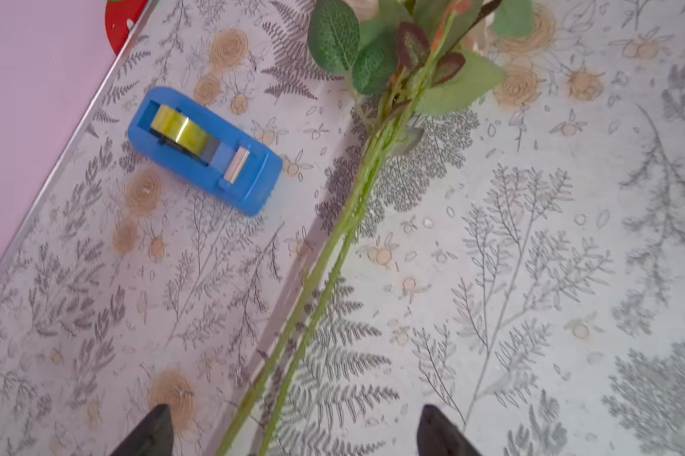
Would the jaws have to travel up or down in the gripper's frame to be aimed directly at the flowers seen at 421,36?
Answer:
up
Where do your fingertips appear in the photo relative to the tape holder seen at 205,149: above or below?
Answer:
below
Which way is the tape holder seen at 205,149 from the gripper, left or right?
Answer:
left
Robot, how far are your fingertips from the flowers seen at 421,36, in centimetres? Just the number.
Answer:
19.0
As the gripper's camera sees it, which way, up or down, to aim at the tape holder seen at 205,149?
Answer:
up
